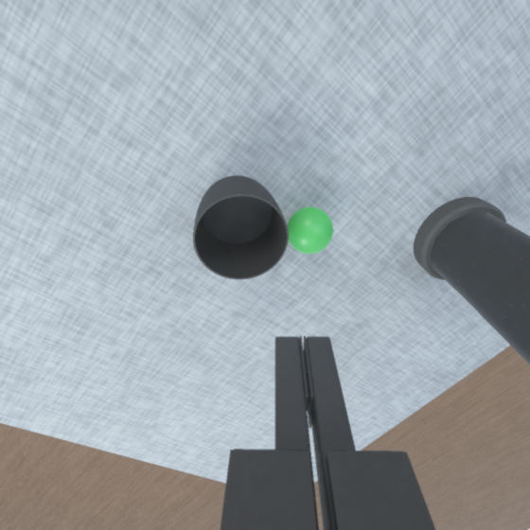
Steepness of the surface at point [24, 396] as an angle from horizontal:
0°
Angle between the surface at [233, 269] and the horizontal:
89°
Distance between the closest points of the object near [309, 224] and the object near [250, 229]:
9 mm
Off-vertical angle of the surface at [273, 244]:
3°
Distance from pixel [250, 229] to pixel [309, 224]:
62 mm
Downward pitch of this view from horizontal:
57°
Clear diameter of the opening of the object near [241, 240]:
72 mm
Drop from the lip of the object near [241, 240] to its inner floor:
55 mm
